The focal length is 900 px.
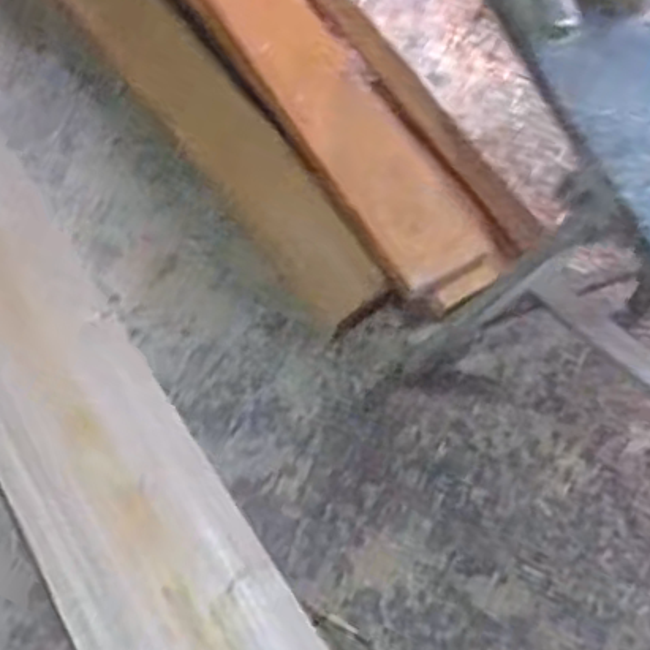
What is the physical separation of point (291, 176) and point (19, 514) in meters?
1.019

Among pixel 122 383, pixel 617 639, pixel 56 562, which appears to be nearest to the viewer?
pixel 56 562

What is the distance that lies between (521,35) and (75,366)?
661 millimetres

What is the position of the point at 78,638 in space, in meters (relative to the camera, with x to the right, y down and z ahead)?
(-0.186, 0.234, 0.692)

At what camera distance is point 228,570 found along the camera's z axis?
72.8 cm

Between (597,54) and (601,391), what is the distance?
680mm

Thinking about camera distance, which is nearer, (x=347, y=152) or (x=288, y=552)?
(x=288, y=552)

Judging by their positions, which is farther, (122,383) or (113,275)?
(113,275)

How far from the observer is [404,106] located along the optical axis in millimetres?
1612

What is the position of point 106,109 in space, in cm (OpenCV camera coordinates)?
(-42.4, -41.8, 169.8)

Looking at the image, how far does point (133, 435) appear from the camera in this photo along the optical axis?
30.88 inches

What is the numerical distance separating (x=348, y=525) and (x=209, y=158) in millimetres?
709

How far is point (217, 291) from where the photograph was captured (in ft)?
5.264

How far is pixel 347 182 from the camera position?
1.603m

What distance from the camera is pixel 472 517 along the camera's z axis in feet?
4.889

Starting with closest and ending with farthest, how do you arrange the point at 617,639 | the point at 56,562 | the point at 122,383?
the point at 56,562 < the point at 122,383 < the point at 617,639

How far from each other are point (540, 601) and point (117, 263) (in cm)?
90.2

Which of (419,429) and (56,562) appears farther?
(419,429)

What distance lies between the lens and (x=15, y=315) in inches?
33.30

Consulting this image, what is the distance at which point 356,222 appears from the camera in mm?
1598

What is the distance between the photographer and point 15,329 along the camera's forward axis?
2.745 ft

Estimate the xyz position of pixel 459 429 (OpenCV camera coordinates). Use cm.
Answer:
(21.9, 16.8, 153.0)

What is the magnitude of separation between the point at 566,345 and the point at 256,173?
626 millimetres
